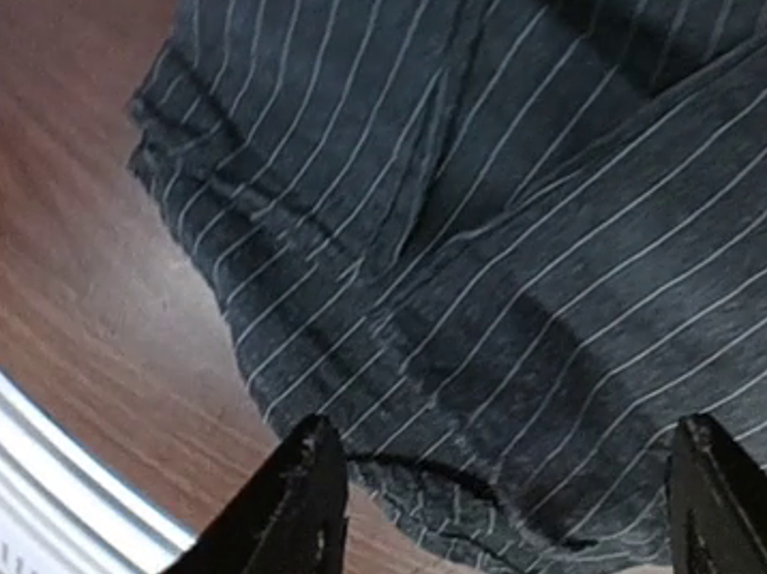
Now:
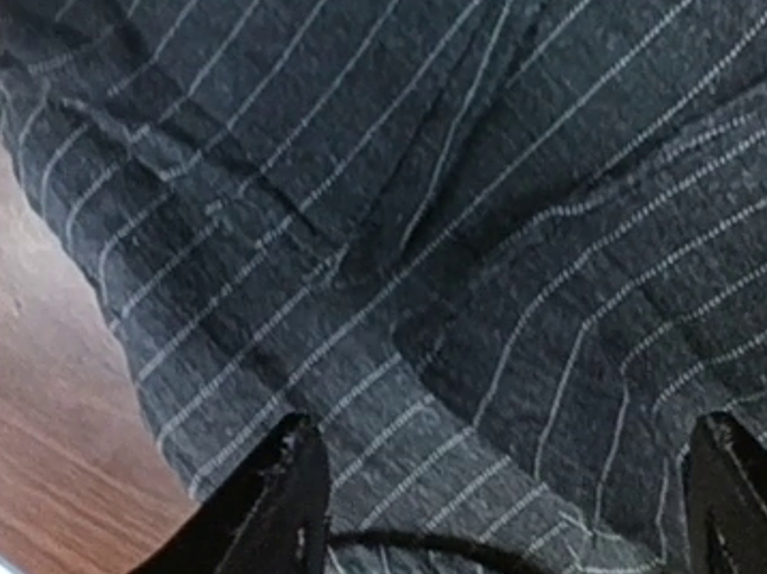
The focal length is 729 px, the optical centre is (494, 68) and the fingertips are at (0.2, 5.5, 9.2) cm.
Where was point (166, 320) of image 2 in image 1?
[254, 305]
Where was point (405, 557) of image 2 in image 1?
[406, 474]
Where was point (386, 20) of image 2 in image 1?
[375, 117]
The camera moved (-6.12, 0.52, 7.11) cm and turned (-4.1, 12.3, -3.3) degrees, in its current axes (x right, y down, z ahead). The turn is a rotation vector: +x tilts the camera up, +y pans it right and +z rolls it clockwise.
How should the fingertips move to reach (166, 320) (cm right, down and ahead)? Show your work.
In image 1: (254, 305)
Lens distortion: noticeable, but triangulation still works here
With the camera's turn undone = (254, 305) rotated by (4.1, -12.3, 3.3) degrees = (58, 250)
Parallax in x = 58 - 166 = -108 px
Pixels from centre = 58 - 494 = -436 px
Depth = (focal length * move right - pixels from centre * move ahead) / parallax = (729 * (-6.12) - (-436) * 7.11) / (-108) = (-4461.48 - (-3099.96)) / (-108) = -1361.52 / (-108) = 12.6 cm
Right of the camera ≈ -6.4 cm
Down from the camera ≈ 4.9 cm
From the fingertips = (right, down, depth) - fingertips = (-6.4, 4.9, 12.6) - (0.2, 5.5, 9.2) = (-6.6, -0.6, 3.4) cm
Between the fingers? no
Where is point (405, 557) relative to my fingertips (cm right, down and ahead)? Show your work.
In image 1: (406, 474)
Lens distortion: noticeable, but triangulation still works here
With the camera's turn undone = (406, 474) rotated by (4.1, -12.3, 3.3) degrees = (224, 417)
Parallax in x = 224 - 405 = -181 px
Pixels from centre = 224 - 494 = -270 px
Depth = (focal length * move right - pixels from centre * move ahead) / parallax = (729 * (-6.12) - (-270) * 7.11) / (-181) = (-4461.48 - (-1919.7)) / (-181) = -2541.78 / (-181) = 14.0 cm
Right of the camera ≈ -2.0 cm
Down from the camera ≈ 11.2 cm
From the fingertips = (right, down, depth) - fingertips = (-2.0, 11.2, 14.0) - (0.2, 5.5, 9.2) = (-2.2, 5.7, 4.8) cm
Between the fingers? no
